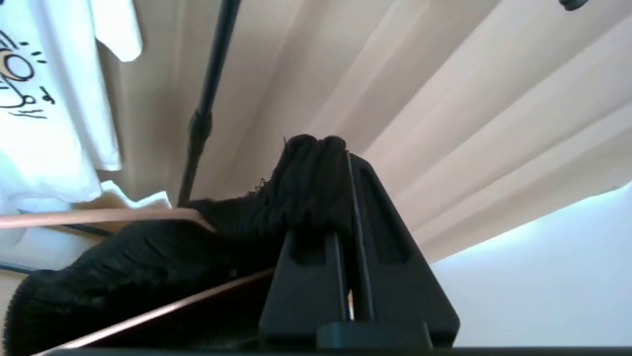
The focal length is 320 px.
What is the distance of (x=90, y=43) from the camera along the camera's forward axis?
0.542 metres

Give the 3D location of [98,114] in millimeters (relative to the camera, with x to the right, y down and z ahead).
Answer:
(-450, -134, 672)

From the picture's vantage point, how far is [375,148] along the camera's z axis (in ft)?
2.551

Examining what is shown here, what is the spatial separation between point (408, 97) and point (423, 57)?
0.087 metres

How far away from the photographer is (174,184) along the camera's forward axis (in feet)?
3.798

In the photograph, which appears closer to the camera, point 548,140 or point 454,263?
point 548,140

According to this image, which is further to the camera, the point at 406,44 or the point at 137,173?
the point at 137,173

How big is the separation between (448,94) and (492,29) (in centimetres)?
14.0

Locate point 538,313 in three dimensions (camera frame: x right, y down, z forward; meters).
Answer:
(0.646, 0.388, 0.911)

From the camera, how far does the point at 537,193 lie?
0.880 metres

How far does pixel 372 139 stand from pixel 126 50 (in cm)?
52.7

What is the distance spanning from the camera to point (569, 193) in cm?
86.5

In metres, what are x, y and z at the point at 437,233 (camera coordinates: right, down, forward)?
(0.438, 0.196, 1.126)

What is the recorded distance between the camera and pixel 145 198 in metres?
1.213

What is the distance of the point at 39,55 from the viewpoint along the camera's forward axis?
0.478 m

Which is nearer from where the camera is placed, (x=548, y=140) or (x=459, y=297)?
(x=548, y=140)

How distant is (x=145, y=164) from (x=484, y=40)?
965 mm

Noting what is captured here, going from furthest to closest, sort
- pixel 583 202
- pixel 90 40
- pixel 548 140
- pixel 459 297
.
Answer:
pixel 459 297, pixel 583 202, pixel 548 140, pixel 90 40

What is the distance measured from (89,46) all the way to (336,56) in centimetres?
42.9

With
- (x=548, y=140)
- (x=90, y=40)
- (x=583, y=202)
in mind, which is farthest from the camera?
(x=583, y=202)

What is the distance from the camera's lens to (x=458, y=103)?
64.3 cm

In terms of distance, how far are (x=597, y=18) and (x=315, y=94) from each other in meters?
0.479

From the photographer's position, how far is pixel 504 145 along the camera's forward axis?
2.381 feet
